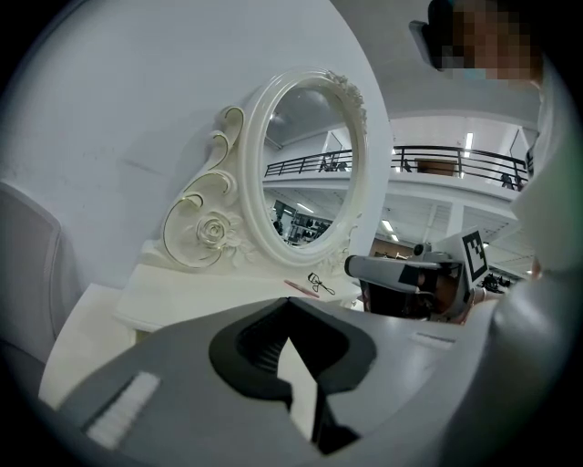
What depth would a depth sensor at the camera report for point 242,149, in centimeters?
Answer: About 22.4 cm.
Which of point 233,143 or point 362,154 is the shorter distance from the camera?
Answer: Point 233,143.
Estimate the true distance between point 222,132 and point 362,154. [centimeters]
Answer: About 56.5 cm.
